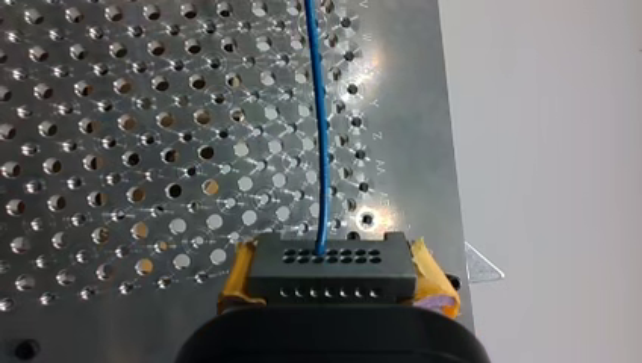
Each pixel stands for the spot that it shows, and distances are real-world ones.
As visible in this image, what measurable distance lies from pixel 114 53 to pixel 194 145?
66 millimetres

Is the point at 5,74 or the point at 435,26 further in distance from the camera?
the point at 435,26

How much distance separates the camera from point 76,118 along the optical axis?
9.72 inches

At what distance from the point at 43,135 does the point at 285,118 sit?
0.130 metres

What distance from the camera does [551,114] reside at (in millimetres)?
331

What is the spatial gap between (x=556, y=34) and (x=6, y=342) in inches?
15.65

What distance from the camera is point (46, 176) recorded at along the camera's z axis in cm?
24.4

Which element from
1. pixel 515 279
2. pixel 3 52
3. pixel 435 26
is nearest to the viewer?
pixel 3 52

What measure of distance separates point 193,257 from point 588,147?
289mm

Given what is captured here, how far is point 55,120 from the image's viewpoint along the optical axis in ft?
0.803

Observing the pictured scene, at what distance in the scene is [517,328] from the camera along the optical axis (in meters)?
0.328

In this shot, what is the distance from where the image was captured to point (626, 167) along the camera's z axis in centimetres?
34.5

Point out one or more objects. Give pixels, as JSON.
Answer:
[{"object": "thin blue cable", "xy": [321, 136]}, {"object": "black connector", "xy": [333, 266]}]

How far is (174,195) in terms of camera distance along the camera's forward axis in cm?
25.7

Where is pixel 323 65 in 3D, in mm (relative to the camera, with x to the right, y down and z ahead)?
(0, -77, 273)

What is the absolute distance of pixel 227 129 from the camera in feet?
0.860

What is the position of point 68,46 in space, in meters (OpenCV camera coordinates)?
(-0.137, -0.080, 0.246)

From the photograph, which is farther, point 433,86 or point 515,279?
point 515,279
